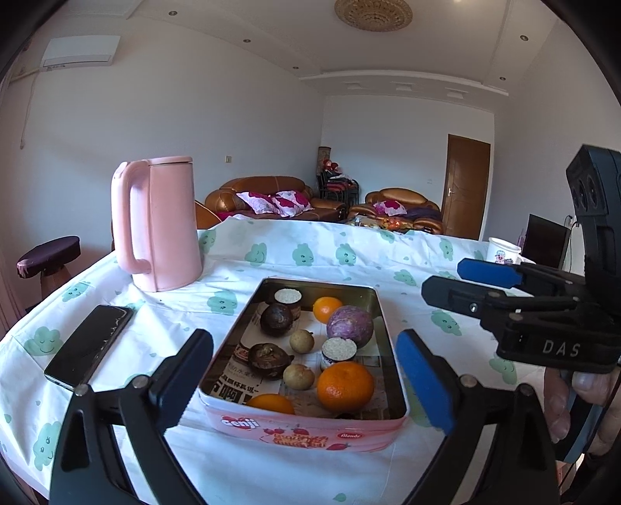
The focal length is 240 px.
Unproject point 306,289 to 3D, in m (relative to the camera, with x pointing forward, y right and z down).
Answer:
(0.312, 0.004, 0.031)

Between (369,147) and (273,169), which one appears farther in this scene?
(369,147)

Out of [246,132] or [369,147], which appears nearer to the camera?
[246,132]

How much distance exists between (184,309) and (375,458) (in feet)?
0.94

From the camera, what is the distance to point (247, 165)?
303.9 cm

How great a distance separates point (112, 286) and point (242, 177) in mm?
2982

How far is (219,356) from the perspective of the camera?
17.8 cm

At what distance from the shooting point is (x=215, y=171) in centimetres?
261.2

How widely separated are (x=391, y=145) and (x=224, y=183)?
315.1 centimetres

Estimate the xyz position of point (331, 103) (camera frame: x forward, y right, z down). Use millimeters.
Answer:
(4150, 588, -3438)

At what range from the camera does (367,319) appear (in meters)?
0.23

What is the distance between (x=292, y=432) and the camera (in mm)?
130

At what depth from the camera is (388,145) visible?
12.832ft

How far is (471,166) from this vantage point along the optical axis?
3.27 meters

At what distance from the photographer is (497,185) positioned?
2922 mm

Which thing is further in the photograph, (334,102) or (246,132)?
(334,102)

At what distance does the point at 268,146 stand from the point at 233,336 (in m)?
3.62

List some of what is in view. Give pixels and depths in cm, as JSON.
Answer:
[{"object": "purple fruit", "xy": [349, 327], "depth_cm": 22.7}, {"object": "pink tin", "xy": [302, 429], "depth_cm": 12.7}]
